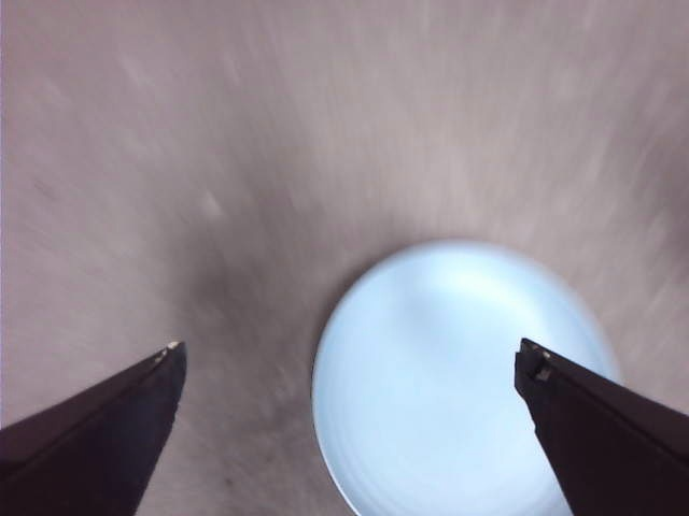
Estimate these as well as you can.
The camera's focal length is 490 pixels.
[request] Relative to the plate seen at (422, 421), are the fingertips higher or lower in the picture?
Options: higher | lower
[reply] higher
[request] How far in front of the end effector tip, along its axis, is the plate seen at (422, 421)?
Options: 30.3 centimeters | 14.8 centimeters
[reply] 14.8 centimeters
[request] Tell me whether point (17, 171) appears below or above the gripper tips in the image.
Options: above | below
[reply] above
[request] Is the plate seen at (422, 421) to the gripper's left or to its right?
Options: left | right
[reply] right
